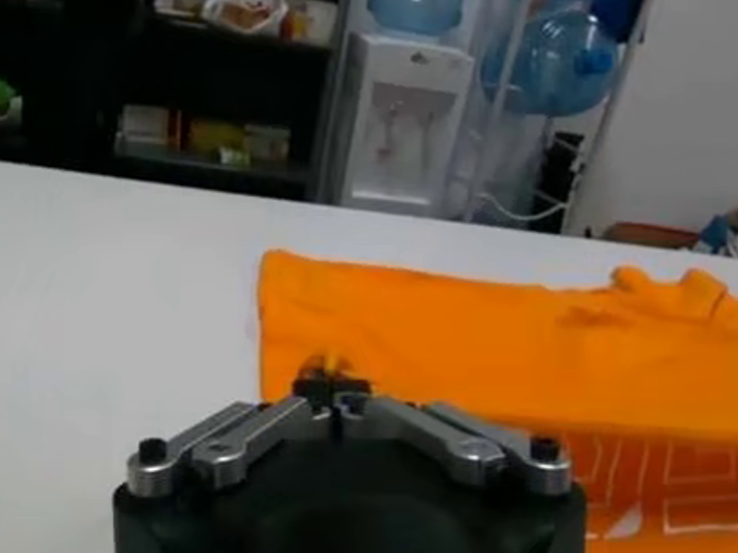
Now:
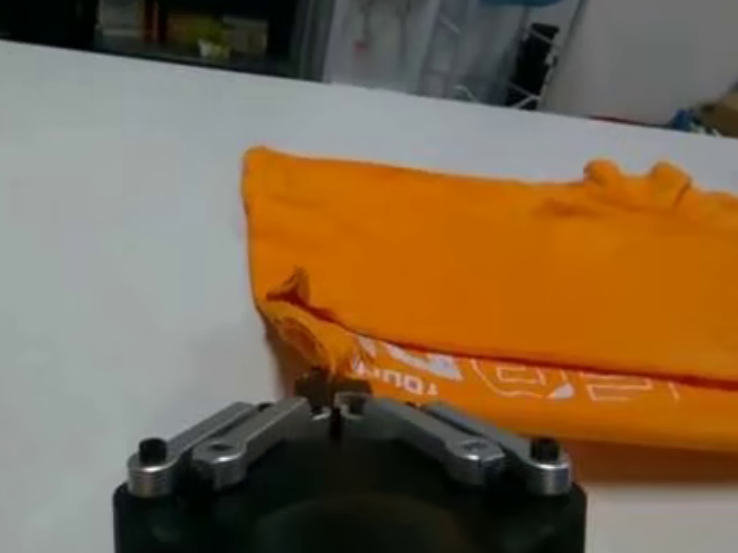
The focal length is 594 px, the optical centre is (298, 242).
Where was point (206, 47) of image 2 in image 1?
[226, 154]
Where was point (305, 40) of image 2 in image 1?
[326, 149]
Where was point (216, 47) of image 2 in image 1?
[237, 154]
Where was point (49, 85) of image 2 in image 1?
[44, 213]
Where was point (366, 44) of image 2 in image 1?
[388, 151]
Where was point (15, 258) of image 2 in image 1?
out of view
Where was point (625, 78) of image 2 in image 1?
[654, 185]
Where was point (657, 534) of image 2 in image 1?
out of view
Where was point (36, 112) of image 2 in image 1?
[23, 246]
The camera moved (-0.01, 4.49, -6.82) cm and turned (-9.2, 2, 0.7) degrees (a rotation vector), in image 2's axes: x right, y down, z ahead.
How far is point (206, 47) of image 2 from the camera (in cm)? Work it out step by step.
Match in image 1: (226, 154)
Lens distortion: small
Without the rotation = (226, 154) rotated by (9.2, -2, -0.7) degrees = (200, 54)
Shift in y = 54 − 47 = 7 px, too small to triangulate
Depth by eye ≈ 174.9 cm
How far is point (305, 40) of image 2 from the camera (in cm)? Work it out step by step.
Match in image 1: (326, 149)
Lens distortion: small
Without the rotation = (326, 149) rotated by (9.2, -2, -0.7) degrees = (304, 48)
Shift in y = 48 − 40 = 8 px, too small to triangulate
Depth by eye ≈ 182.4 cm
